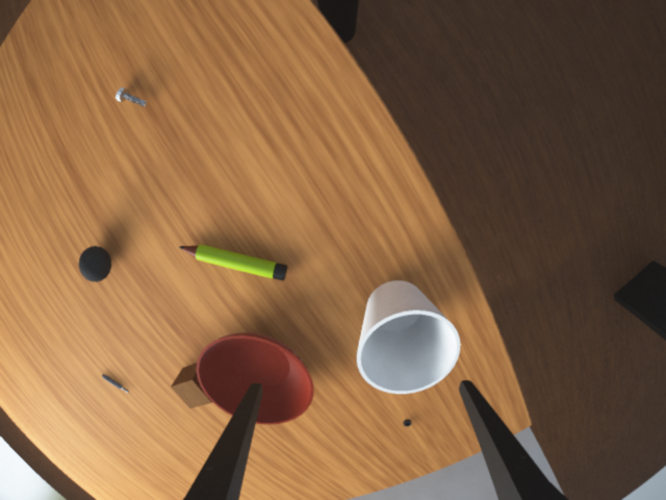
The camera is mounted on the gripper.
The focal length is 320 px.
1. Could you estimate how far the marker at (237,261) is from the camera? (Unit: centimetres)
I'd say 29.0cm.
2. Looking from the camera, how much further away is the cube at (189,388) than the bolt at (129,97)? (Unit: centimetres)
Depth difference is 7.3cm.
3. For this image, determine the depth of the bowl at (255,365). (Unit: centimetres)
The depth is 34.2cm.
4. Need the closer of the point at (546,406) and the point at (164,157) to the camera.
The closer one is the point at (164,157).
5. At what distance from the camera does the ball at (95,264) appear? (Unit: centimetres)
It's 27.7cm away.
6. Depth estimate for the cup at (405,341), please. (Unit: centimetres)
Estimated at 30.5cm.
7. Taking depth into account, what's the distance between the cube at (189,388) and the cup at (405,341)? (Unit: centimetres)
It comes to 24.1cm.
